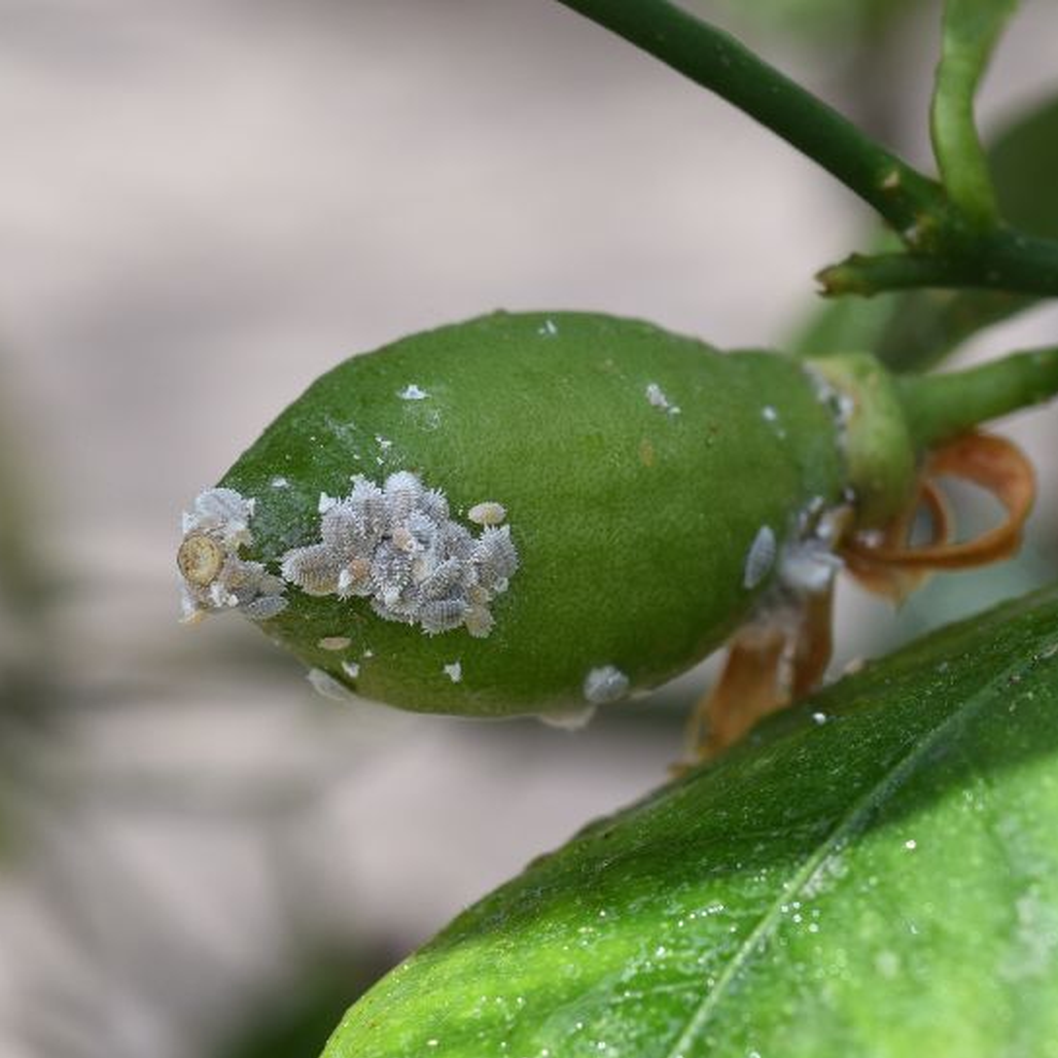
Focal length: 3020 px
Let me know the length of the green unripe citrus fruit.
Probably 2.8 cm.
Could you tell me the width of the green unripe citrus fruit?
Around 1.7 cm across.
